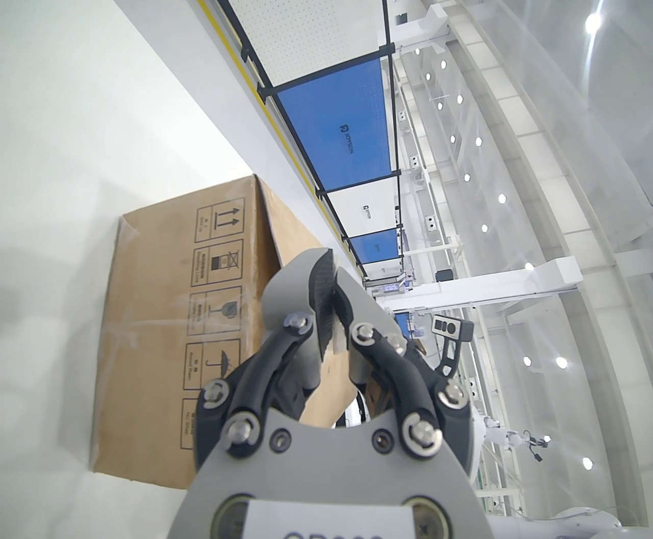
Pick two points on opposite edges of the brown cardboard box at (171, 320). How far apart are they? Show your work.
Actual size ≈ 27.2 cm
Edge pixels: (92, 466), (251, 176)
Size in the image = √((251 − 92)² + (466 − 176)²) = 331 px
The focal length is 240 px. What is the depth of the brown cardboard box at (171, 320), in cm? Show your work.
Distance = focal length × actual size / size in the image = 240 × 27.2 / 331 = 19.7 cm
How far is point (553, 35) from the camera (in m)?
3.439
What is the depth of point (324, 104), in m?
2.227
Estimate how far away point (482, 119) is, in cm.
535.3
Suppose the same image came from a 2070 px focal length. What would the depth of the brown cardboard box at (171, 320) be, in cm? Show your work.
Distance = focal length × actual size / size in the image = 2070 × 27.2 / 331 = 170.1 cm
